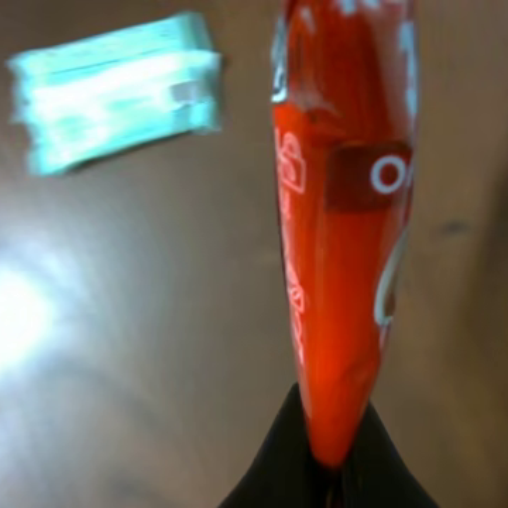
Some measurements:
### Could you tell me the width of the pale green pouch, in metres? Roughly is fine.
0.08 m

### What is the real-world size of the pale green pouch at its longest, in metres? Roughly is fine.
0.14 m

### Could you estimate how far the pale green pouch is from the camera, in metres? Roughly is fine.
0.30 m

